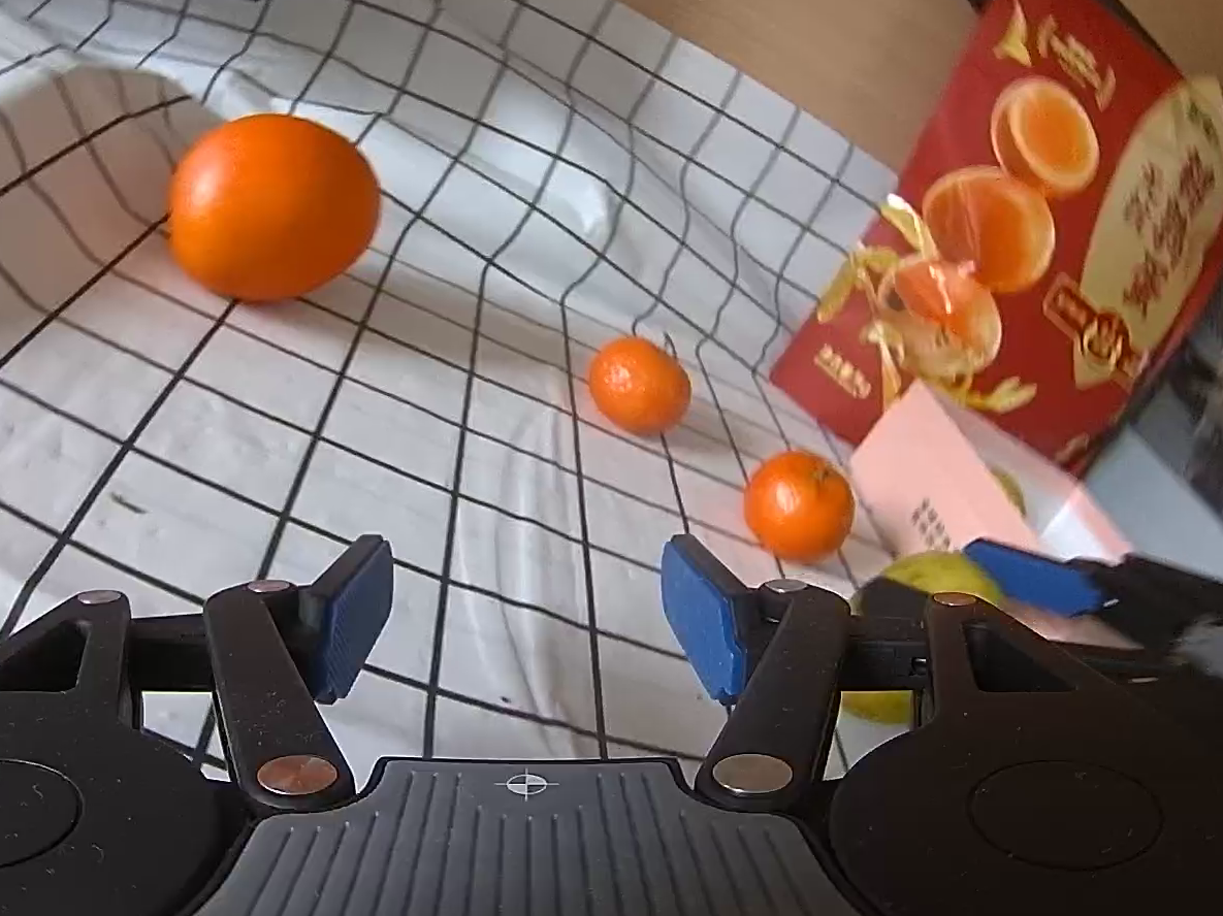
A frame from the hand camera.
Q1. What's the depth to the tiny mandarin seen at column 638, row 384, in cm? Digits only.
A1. 32.6

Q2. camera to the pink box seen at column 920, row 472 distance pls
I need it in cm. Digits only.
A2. 37.9

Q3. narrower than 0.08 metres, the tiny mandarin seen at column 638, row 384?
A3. yes

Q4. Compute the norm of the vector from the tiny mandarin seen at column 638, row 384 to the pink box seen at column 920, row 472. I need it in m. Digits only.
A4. 0.183

